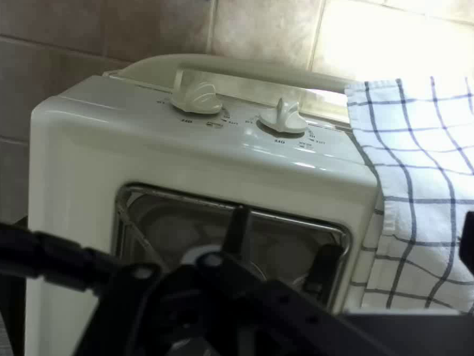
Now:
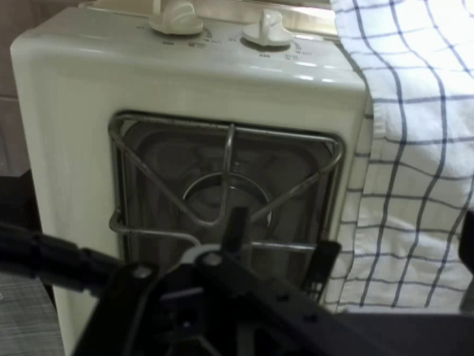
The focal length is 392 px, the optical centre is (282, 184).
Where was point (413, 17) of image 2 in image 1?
[423, 117]
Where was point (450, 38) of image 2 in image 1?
[459, 141]
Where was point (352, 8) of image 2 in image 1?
[365, 102]
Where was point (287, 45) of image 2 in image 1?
[302, 132]
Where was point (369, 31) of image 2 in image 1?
[380, 125]
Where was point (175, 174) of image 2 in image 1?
[175, 249]
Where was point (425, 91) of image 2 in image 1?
[435, 192]
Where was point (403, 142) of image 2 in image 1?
[412, 242]
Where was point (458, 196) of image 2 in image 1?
[464, 301]
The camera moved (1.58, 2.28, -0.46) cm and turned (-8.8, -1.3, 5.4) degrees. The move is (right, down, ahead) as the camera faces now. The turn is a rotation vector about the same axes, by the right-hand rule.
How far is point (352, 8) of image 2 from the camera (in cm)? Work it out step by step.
In image 1: (365, 102)
Lens distortion: small
Corrected for the turn = (365, 102) rotated by (8.8, 1.3, -5.4) degrees = (367, 28)
Disparity in y = 28 - 8 = 20 px
Pixels from centre = 28 - 184 = -156 px
Depth = (focal length · move down - pixels from centre · move ahead) / disparity = (392 · 2.28 - (-156) · (-0.46)) / 20 = (893.76 - 71.76) / 20 = 822 / 20 = 41.1 cm
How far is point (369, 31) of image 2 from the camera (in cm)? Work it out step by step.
In image 1: (380, 125)
Lens distortion: small
Corrected for the turn = (380, 125) rotated by (8.8, 1.3, -5.4) degrees = (384, 51)
Disparity in y = 51 - 31 = 20 px
Pixels from centre = 51 - 184 = -133 px
Depth = (focal length · move down - pixels from centre · move ahead) / disparity = (392 · 2.28 - (-133) · (-0.46)) / 20 = (893.76 - 61.18) / 20 = 832.58 / 20 = 41.6 cm
